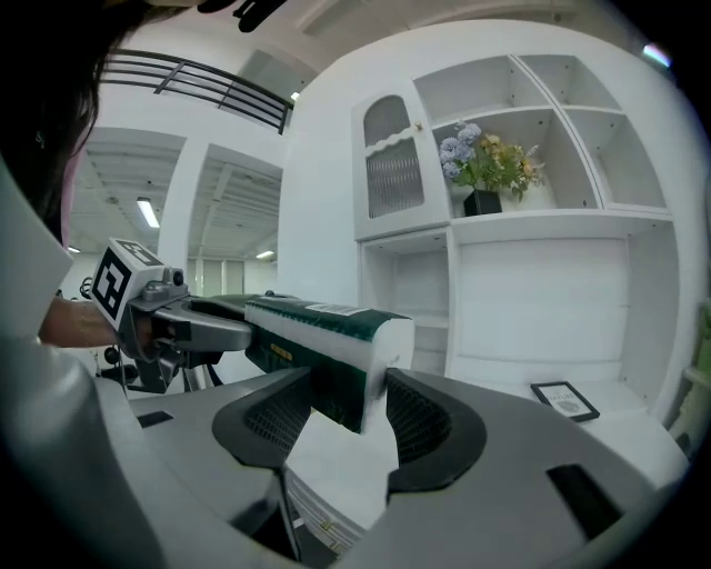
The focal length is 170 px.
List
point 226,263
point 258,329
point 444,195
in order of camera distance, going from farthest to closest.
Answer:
point 226,263, point 444,195, point 258,329

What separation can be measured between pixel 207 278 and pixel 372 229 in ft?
22.289

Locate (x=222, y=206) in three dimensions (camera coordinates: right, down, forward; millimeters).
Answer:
(-2266, -1347, 2280)

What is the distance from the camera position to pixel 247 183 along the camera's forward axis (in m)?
1.877

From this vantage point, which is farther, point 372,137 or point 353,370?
point 372,137

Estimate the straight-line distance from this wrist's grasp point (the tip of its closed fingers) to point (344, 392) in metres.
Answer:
0.019

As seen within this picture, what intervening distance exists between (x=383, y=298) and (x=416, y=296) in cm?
14.6

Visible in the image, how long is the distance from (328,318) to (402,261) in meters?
0.658

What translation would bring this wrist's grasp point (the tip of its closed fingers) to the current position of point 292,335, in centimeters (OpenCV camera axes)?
(-3.6, -1.8, 0.3)

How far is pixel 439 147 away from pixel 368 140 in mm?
272

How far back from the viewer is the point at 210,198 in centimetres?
187.4

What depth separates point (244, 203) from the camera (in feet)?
7.816

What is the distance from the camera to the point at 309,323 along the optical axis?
0.104m

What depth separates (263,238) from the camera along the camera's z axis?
162.41 inches

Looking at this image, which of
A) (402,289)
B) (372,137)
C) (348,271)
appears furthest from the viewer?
(348,271)

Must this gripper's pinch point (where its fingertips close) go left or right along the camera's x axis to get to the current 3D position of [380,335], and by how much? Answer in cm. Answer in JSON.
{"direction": "right", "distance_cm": 2.1}

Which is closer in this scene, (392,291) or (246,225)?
(392,291)

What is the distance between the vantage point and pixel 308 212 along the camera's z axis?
3.766 feet

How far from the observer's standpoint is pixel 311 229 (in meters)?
1.115

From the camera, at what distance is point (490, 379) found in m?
0.477

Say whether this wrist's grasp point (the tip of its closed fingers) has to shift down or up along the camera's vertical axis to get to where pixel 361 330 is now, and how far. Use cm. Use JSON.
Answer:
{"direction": "up", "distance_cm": 2.8}

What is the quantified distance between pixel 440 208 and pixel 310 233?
93.0 cm

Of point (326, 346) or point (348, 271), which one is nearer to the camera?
point (326, 346)

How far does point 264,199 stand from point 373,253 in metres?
2.651

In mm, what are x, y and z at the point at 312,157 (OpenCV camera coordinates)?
(-335, -1009, 1120)

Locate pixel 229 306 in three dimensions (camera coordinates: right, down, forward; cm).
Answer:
(-14.7, 2.5, 16.9)

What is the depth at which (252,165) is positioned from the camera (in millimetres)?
1337
